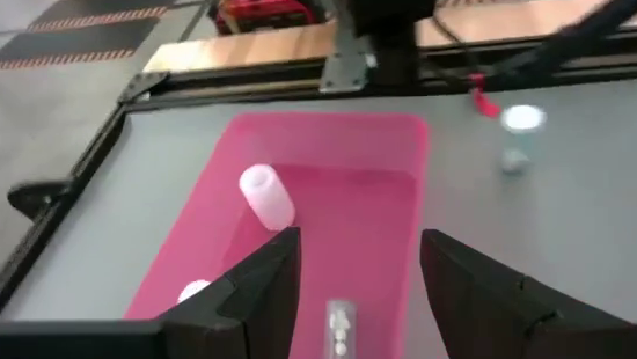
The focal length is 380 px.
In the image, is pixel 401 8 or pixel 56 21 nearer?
pixel 401 8

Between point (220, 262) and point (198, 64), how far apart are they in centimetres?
31.8

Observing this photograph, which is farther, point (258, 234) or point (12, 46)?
point (12, 46)

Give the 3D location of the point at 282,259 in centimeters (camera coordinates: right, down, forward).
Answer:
(-0.8, 1.8, 8.3)

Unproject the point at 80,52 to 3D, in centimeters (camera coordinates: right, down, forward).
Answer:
(-164.8, -87.8, 261.9)

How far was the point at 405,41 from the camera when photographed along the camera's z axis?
1.209 ft

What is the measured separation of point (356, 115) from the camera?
318 millimetres

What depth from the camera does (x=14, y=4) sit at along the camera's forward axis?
11.467 feet

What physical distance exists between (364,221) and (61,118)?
2.42 meters

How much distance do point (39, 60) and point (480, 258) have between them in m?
3.41

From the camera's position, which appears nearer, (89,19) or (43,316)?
(43,316)

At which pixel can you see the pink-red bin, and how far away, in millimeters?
(337, 162), 360 millimeters

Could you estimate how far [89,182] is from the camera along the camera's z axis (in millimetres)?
441

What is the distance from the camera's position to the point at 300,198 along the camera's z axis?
1.158ft

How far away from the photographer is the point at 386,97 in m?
0.41

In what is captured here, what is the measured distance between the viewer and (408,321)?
0.27m

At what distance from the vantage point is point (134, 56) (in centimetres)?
240.4

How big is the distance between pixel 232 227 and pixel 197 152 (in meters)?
0.12
